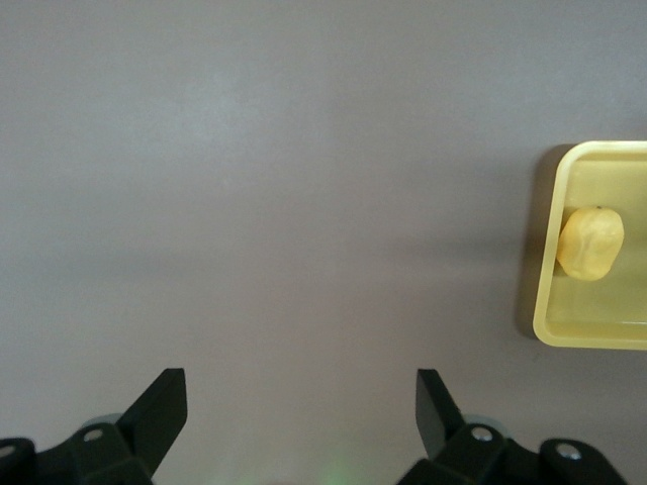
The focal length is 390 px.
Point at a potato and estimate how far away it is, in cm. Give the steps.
Position in the image: (589, 244)
Edges: (578, 279), (601, 208)
Apparent size = √((601 - 578)² + (279 - 208)²) = 75 px
Real size ≈ 8.7 cm
Depth = focal length · real size / apparent size = 390 · 8.7 / 75 = 45.2 cm
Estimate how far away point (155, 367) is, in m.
0.608
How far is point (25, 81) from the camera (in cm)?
51.1
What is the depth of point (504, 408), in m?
0.563
